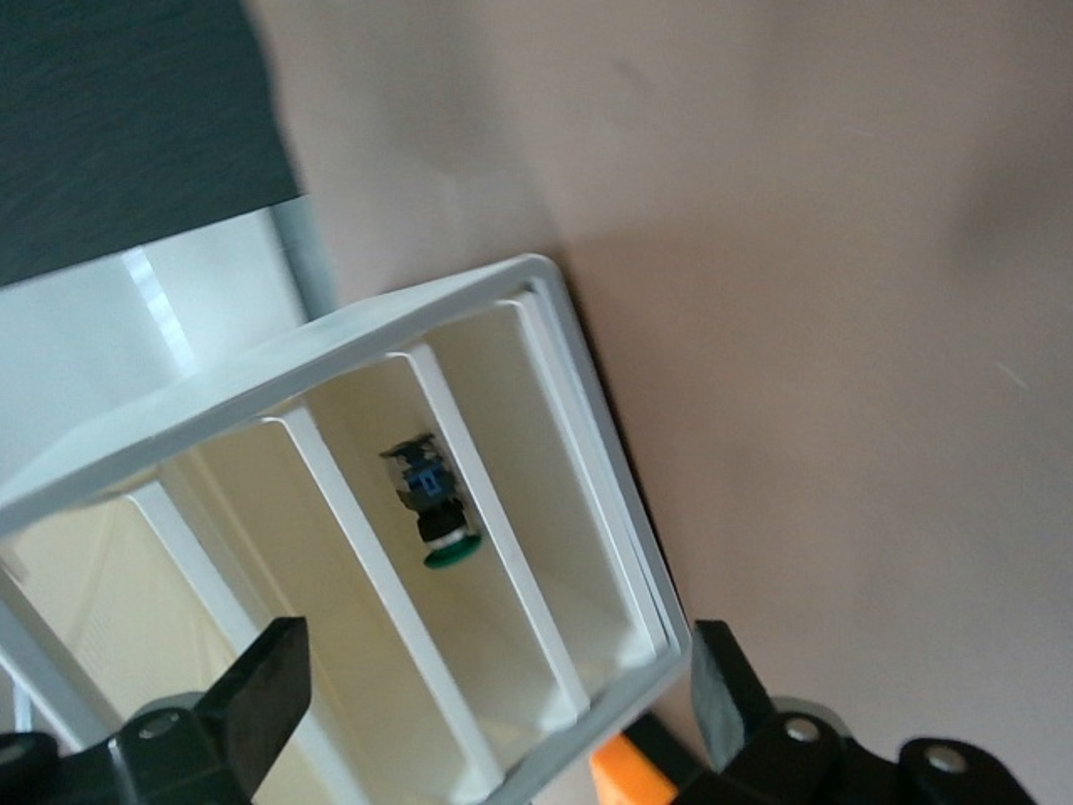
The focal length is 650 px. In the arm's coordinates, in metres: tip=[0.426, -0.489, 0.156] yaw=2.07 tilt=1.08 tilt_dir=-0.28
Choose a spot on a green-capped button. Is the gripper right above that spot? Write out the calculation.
Green-capped button: pixel (433, 502)
Where the gripper would land: (861, 388)
Error right in the picture ≈ -0.167 m
Error up in the picture ≈ -0.149 m
Picture right, in the arm's axes = (cos(yaw), sin(yaw)) = (cos(2.07), sin(2.07)) = (-0.479, 0.878)
Picture up, in the arm's axes = (-sin(yaw), cos(yaw)) = (-0.878, -0.479)
Move = error right · picture right + error up · picture up = -0.167 · (-0.479, 0.878) + (-0.149) · (-0.878, -0.479) = (0.211, -0.075) m
New position = tip + move = (0.426, -0.489) + (0.211, -0.075) = (0.637, -0.564) m
Distance to move = √(0.211² + (-0.075)²) = 0.224 m
Lined up (within 0.02 m)? 0.224 ≥ 0.02, so no
